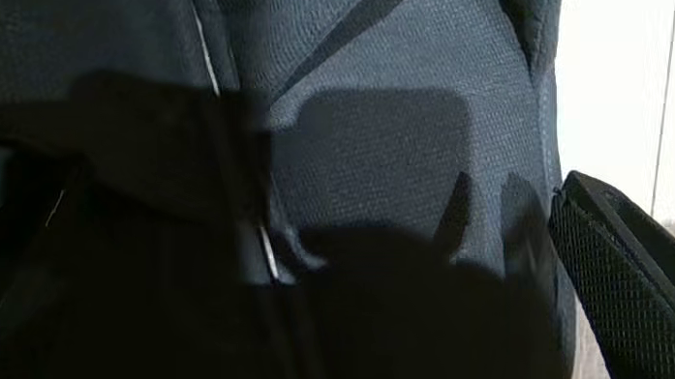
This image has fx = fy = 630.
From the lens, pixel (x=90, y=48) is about 13.0 centimeters away.
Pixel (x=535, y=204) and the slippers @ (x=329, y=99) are 6.3 centimeters apart.
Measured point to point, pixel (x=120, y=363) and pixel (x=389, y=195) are 8.1 centimeters apart.
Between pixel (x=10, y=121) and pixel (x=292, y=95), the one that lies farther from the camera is pixel (x=292, y=95).
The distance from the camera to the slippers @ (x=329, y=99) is 16.9 centimeters.
